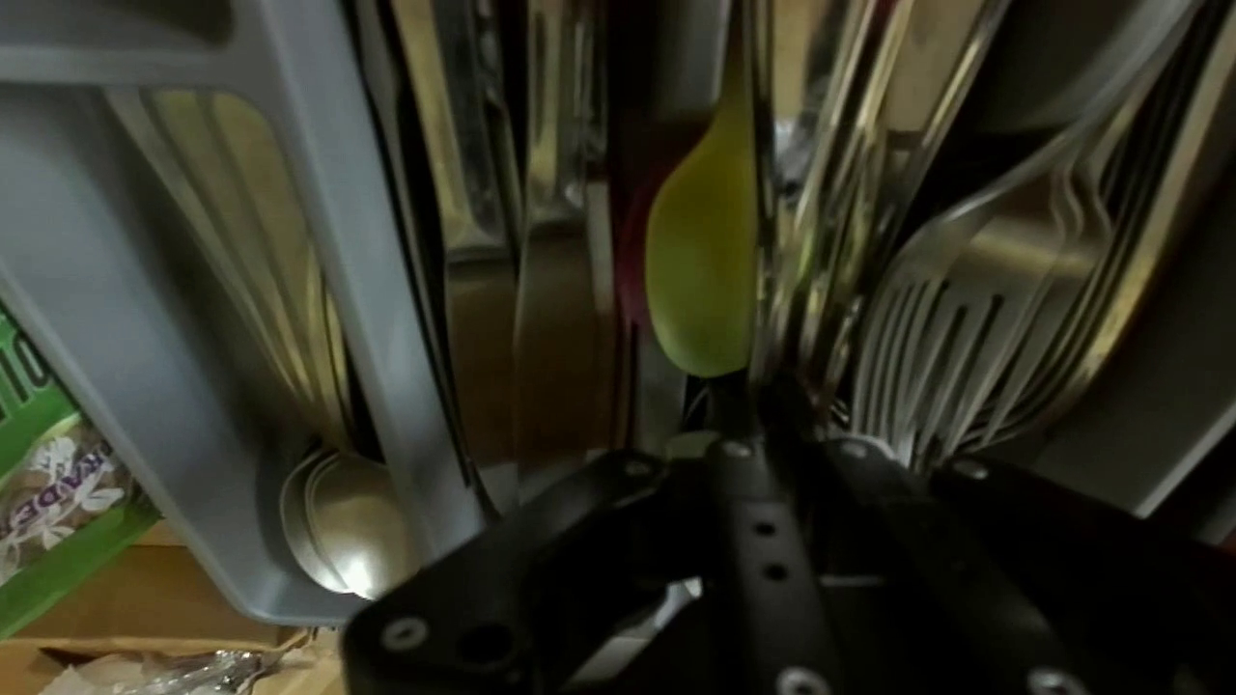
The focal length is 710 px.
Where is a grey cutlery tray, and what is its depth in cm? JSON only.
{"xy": [319, 194], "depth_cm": 12.2}
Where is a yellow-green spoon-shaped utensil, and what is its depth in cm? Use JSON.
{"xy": [705, 261], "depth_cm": 14.3}
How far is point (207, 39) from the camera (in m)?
0.104
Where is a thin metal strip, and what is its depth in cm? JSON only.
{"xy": [763, 194], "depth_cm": 13.5}
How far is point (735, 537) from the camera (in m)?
0.096
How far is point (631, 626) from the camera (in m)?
0.119
